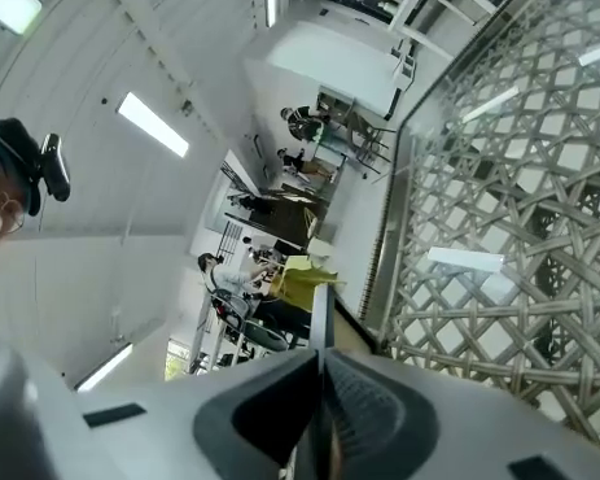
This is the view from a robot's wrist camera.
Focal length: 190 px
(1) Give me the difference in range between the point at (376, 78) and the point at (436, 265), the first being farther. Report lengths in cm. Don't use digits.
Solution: two hundred fifty-seven centimetres
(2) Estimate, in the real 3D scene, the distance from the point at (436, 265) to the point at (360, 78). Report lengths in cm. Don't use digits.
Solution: three hundred ninety centimetres
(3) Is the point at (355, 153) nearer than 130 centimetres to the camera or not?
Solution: no
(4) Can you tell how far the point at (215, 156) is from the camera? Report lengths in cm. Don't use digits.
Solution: three hundred fifty-eight centimetres
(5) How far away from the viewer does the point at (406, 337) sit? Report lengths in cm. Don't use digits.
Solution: seventeen centimetres
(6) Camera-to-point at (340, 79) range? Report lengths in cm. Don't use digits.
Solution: two hundred seventy-six centimetres
